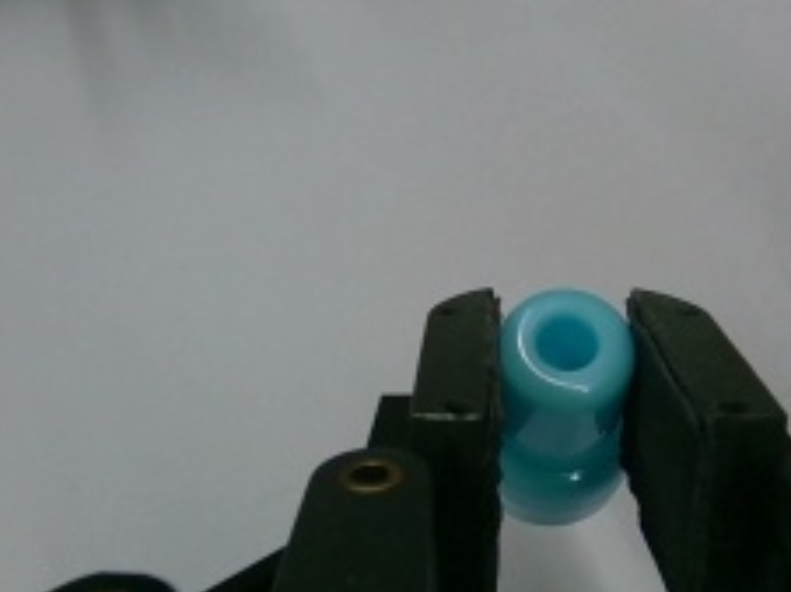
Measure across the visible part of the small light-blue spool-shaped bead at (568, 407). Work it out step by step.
True span ≈ 3.2 cm
Endpoints: (568, 288), (568, 523)
Span in pixels = 523 − 288 = 235 px
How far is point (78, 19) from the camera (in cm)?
28.0
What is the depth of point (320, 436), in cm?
17.1
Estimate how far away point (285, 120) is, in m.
0.237
